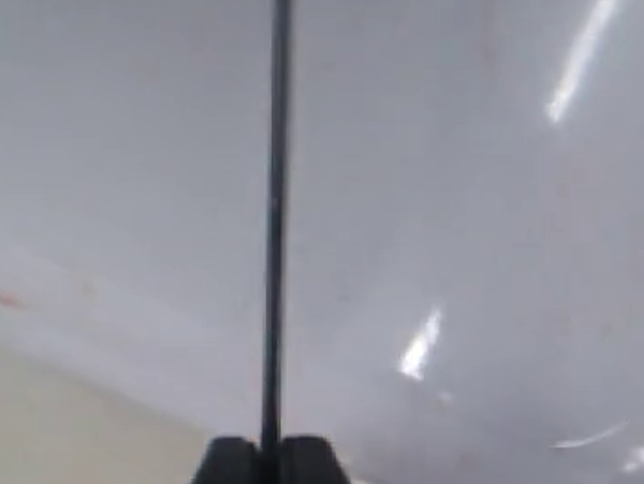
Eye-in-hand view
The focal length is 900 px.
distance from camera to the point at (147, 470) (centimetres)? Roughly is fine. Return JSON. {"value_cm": 17}
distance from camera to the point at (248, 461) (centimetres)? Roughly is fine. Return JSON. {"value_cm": 11}
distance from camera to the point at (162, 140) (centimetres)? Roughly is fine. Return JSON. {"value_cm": 15}
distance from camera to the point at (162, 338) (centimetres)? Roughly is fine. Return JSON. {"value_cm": 16}
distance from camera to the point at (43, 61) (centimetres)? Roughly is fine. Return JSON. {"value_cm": 15}
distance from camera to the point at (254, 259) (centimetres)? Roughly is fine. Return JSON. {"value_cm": 15}
